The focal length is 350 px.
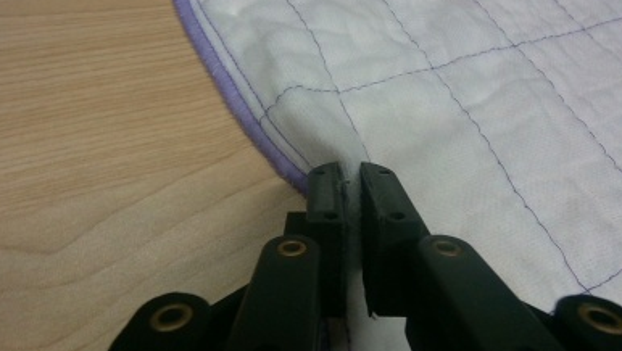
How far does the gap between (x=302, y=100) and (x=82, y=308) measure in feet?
0.284

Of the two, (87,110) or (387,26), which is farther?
(387,26)

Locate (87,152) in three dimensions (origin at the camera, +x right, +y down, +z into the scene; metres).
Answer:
(-0.073, -0.008, 0.116)

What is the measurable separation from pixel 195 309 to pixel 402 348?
0.051 metres

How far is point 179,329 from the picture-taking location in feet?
0.181

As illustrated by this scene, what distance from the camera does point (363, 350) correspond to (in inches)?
3.23

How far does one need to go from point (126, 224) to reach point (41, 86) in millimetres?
66

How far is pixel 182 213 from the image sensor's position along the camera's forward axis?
109 mm

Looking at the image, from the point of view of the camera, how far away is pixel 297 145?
0.346 ft

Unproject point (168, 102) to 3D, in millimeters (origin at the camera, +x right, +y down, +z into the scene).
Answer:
(-52, -27, 128)

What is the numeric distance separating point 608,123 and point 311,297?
0.512 ft

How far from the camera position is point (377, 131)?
0.385 feet

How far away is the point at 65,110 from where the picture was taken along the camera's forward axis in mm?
123

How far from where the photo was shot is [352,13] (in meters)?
0.160

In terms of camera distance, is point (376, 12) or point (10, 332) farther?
point (376, 12)

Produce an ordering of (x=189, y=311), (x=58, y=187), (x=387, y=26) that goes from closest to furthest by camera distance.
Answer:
1. (x=189, y=311)
2. (x=58, y=187)
3. (x=387, y=26)

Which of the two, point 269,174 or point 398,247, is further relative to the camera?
point 269,174

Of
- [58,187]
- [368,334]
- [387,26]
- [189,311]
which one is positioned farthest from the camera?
[387,26]

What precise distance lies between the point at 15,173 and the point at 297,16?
0.385ft

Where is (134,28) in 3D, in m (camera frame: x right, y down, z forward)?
(-0.072, -0.060, 0.144)

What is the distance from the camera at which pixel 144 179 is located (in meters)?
0.113

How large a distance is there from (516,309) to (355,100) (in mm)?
88

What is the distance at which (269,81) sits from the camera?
122mm
